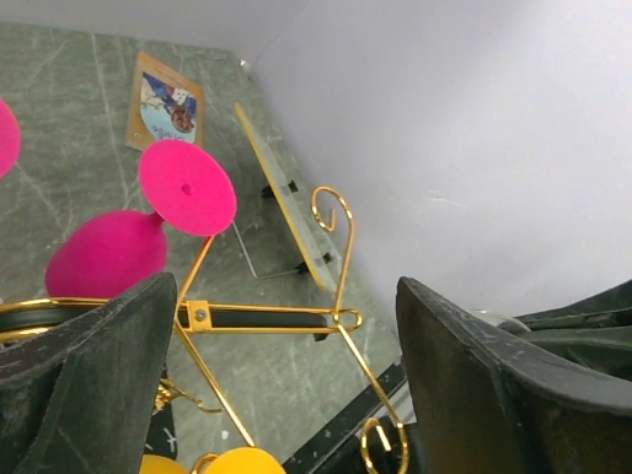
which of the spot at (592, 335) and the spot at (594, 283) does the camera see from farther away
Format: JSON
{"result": "spot at (594, 283)"}
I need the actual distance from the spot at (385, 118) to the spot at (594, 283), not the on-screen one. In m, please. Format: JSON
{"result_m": 0.435}
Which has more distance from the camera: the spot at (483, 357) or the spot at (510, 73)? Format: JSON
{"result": "spot at (510, 73)"}
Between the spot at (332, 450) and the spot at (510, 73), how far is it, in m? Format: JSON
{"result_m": 0.629}
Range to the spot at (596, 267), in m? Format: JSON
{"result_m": 0.746}
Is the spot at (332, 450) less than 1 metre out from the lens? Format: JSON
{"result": true}
